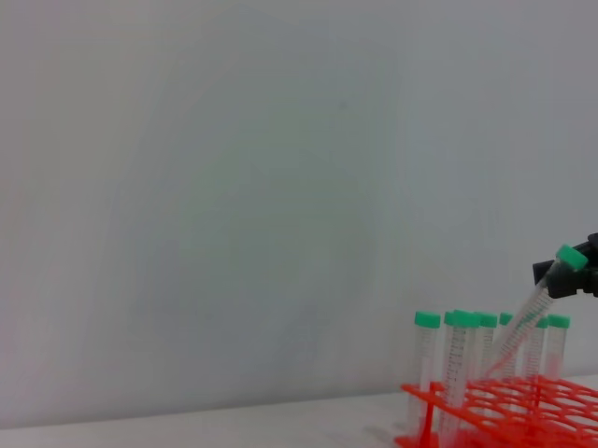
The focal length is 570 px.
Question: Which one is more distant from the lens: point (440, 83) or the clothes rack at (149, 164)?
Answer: I can't answer that: there isn't a clothes rack in the photo.

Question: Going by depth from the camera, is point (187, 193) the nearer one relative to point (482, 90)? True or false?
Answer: True

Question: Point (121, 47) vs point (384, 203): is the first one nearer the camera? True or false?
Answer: True

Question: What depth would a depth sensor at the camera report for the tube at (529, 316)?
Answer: Approximately 50.7 centimeters

